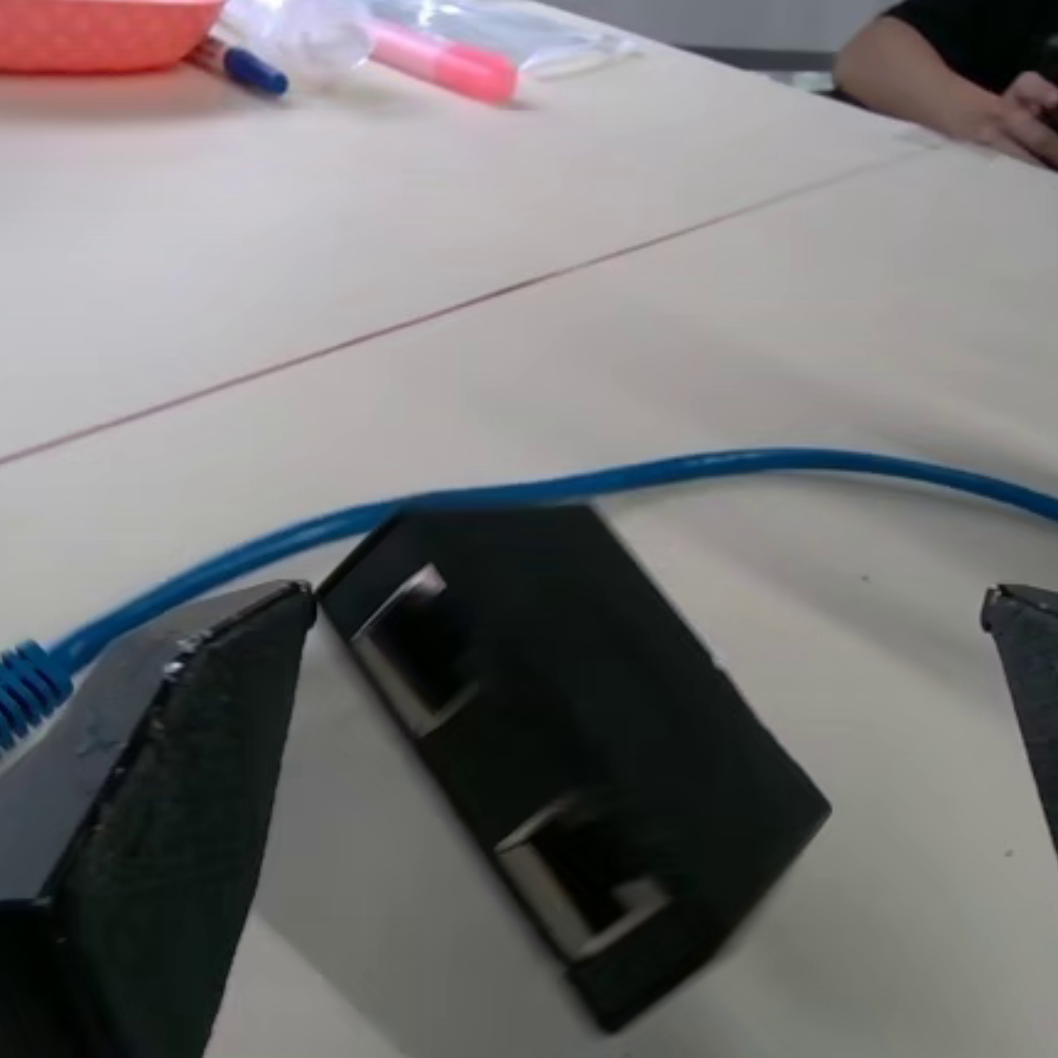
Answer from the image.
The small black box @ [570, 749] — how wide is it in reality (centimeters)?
3.4 cm
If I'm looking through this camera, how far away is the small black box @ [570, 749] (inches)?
4.1 in
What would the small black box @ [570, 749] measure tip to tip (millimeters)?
58 mm
